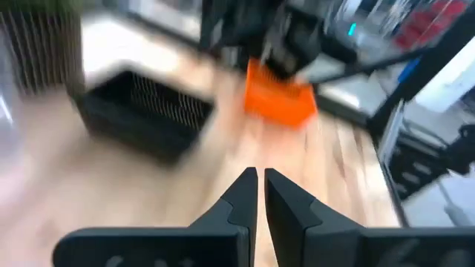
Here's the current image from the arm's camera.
### How far does the striped pot at <43, 33> sit from the gripper fingertips, in cm? Answer in a sentence.
The striped pot at <43, 33> lies roughly 33.3 cm from the fingertips.

### right of the claw: the orange basket at <279, 100>?
yep

### Is the black basket at <134, 110> inside 20 cm of the manipulator's finger tips?
nope

### Along the approach direction, how far is the orange basket at <279, 100> past the fingertips, in cm? Answer in a sentence.
Depth-wise, along the approach, the orange basket at <279, 100> lies in front of the fingers by 36.3 cm.

